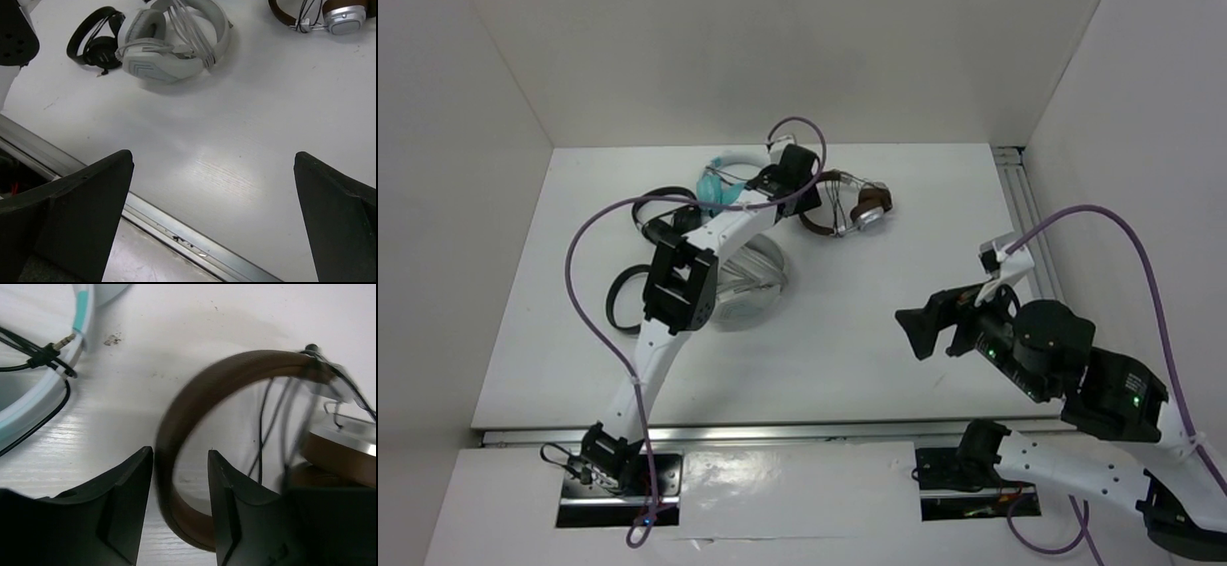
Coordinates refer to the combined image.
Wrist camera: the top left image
Query: Determine the axial distance between the fingertips and the metal rail at column 202, row 238.
Options: 62 millimetres | 88 millimetres
Result: 62 millimetres
Query: Figure out whether the metal rail at column 202, row 238 lies left or right of the hand.
Options: left | right
Result: left
